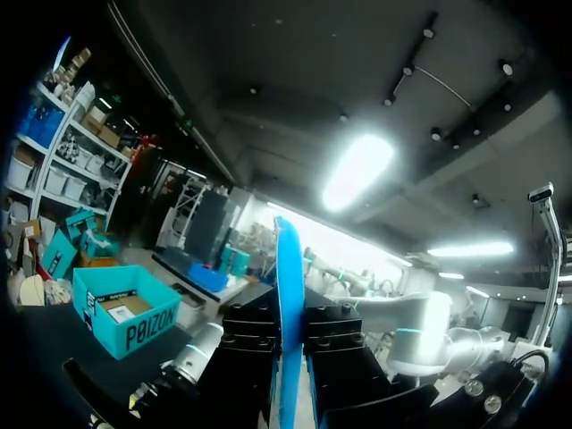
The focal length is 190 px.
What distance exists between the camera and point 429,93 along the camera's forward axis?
1.231 m

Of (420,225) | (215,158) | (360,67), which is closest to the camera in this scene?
(360,67)

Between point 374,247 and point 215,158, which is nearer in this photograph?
point 215,158

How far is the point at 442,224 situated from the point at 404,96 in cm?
298.1

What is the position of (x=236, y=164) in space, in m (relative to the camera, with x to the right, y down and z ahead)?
(-1.532, -1.565, 4.904)

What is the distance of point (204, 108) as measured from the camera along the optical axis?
2.734 meters

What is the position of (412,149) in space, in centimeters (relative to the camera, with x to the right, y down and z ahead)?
(171.1, -100.8, 215.2)

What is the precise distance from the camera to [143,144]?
69.50 inches

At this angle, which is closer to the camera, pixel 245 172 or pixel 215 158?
pixel 215 158

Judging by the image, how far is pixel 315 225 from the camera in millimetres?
5793

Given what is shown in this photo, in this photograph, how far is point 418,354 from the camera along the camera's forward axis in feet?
0.724

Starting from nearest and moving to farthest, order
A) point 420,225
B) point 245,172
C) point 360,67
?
point 360,67 < point 420,225 < point 245,172

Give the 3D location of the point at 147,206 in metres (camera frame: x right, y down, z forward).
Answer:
(-3.048, -0.309, 3.113)

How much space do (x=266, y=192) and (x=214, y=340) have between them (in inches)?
223.27

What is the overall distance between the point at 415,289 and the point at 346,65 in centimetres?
657.0

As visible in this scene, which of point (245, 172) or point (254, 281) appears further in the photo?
point (245, 172)

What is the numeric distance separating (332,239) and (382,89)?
4.583 m

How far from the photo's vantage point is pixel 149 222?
128.43 inches

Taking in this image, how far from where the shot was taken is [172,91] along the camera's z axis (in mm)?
2152

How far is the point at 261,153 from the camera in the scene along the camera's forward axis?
14.451ft

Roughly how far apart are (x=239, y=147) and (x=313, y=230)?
10.555 ft

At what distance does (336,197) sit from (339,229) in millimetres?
1941

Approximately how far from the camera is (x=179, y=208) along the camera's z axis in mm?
3719
